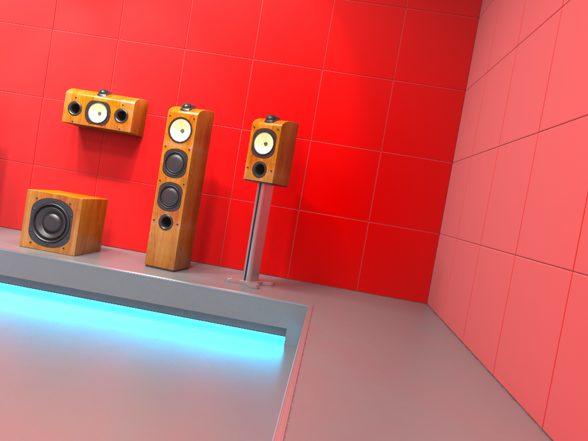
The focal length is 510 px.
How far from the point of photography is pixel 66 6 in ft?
12.2

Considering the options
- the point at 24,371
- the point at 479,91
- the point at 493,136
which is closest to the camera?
the point at 24,371

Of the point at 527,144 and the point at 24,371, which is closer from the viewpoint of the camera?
the point at 24,371

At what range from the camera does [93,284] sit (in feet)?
9.65

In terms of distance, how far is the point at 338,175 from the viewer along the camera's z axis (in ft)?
11.8

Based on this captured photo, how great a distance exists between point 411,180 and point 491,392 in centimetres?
192

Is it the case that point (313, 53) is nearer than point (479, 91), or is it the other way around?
point (479, 91)

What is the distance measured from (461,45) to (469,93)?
379 millimetres

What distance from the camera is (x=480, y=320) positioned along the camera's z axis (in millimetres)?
2344

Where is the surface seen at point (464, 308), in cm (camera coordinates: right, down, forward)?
(88, 46, 263)

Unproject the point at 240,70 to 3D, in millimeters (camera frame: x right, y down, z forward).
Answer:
(-382, -1065, 3626)

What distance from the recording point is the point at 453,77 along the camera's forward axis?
351cm

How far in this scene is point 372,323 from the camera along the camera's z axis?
2.67 m

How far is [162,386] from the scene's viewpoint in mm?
2040

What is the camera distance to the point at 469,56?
3.49 metres

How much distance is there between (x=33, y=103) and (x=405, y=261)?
9.66 ft

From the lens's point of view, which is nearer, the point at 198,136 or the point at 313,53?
the point at 198,136

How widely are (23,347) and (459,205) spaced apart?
2460 mm

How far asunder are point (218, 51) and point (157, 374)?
2.38m

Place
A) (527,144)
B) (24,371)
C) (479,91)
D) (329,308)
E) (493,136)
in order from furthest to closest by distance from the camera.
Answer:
(479,91) > (329,308) > (493,136) > (527,144) > (24,371)

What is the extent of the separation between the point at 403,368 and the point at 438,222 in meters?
1.77

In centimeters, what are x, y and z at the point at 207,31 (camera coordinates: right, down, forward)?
(-62, -135, 364)

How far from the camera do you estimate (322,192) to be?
361cm
